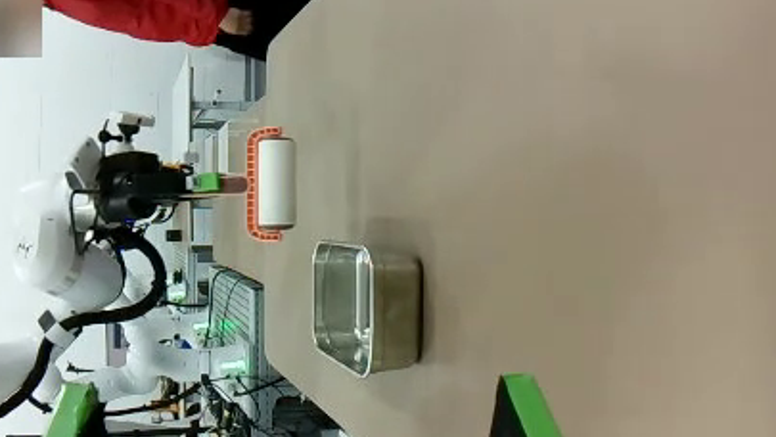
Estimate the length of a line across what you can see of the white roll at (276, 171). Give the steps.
Physical span: about 10.4 cm
Edge pixels: (276, 138), (276, 229)
Apparent span = 229 - 138 = 91 px
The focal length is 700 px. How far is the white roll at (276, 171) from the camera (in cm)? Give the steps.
Distance from the camera = focal length * physical span / apparent span = 700 * 10.4 / 91 = 80.0 cm
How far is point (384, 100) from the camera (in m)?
0.739
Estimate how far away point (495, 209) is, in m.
0.528
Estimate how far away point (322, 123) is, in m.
0.944
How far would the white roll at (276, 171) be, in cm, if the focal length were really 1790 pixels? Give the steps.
Distance from the camera = focal length * physical span / apparent span = 1790 * 10.4 / 91 = 204.6 cm
